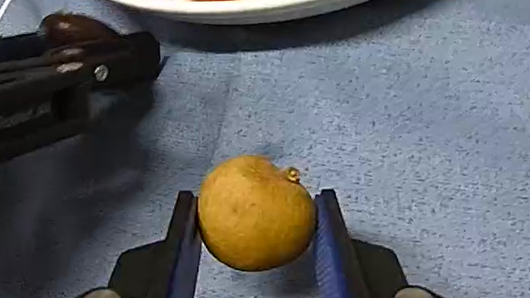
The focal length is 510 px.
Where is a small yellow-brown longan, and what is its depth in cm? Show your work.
Location: (257, 212)
Edges: (199, 213), (316, 213)
Size in the image = 316 - 199 = 117 px
Physical size ≈ 2.6 cm
Distance = focal length * physical size / size in the image = 510 * 2.6 / 117 = 11.3 cm
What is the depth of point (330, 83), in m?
0.18
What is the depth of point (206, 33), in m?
0.21
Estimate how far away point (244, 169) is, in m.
0.11
